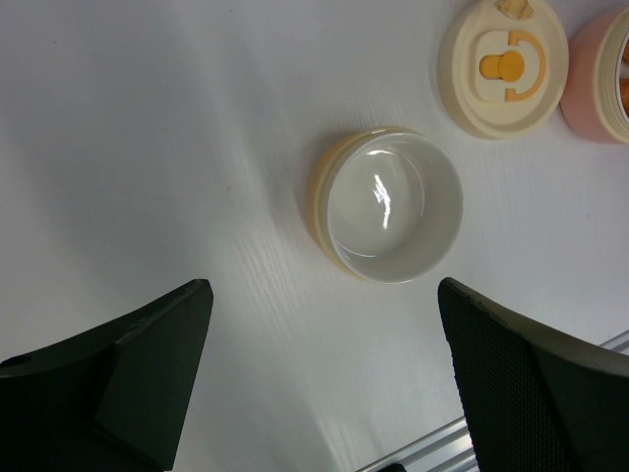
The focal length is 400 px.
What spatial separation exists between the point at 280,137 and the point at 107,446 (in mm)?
250

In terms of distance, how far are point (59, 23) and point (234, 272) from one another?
201mm

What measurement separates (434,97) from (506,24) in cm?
8.0

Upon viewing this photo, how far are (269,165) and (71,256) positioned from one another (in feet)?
0.510

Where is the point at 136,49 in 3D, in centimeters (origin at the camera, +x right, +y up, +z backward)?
(-12.0, 12.5, -26.4)

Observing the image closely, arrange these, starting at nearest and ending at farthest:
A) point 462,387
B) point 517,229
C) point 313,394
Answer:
point 462,387 → point 313,394 → point 517,229

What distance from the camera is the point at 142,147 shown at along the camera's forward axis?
0.908 feet

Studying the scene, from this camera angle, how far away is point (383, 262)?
0.317 meters

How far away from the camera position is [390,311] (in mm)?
357

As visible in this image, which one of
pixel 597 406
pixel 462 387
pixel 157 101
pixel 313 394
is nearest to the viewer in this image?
pixel 597 406

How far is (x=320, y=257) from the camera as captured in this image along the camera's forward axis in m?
0.328

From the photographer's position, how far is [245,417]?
339 millimetres

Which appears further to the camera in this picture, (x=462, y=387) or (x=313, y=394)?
(x=313, y=394)

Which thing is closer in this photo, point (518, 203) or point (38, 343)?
point (38, 343)

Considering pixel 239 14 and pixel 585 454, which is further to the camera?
pixel 239 14

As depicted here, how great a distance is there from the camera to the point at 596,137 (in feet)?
1.157

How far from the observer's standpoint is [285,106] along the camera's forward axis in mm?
297

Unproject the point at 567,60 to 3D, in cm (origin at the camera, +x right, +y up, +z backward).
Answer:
(21.7, 15.1, -33.3)

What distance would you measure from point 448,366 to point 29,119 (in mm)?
400

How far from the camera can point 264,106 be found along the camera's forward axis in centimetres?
29.3

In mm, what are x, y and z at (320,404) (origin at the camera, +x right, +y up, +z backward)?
(5, -153, -356)

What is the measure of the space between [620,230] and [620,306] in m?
0.090

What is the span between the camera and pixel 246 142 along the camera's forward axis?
295 millimetres
